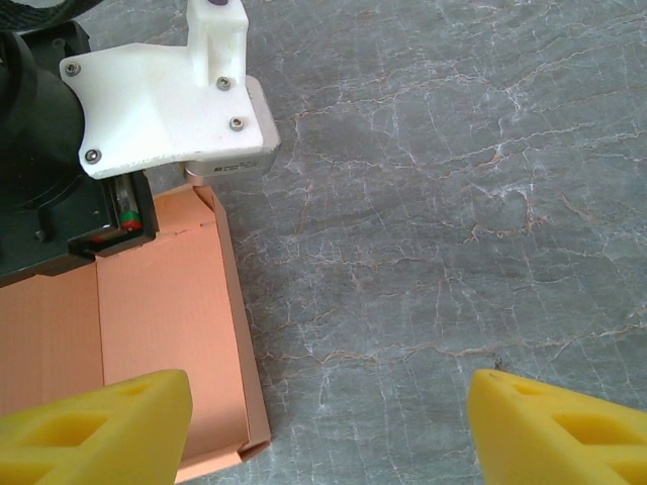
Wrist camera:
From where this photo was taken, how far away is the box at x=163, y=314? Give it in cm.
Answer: 25.5 cm.
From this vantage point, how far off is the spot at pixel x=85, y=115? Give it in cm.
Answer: 14.6 cm.
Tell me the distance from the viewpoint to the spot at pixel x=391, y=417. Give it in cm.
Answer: 21.0 cm.
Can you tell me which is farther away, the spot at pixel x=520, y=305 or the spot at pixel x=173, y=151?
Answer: The spot at pixel x=520, y=305.
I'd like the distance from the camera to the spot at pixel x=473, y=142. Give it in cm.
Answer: 25.4 cm.
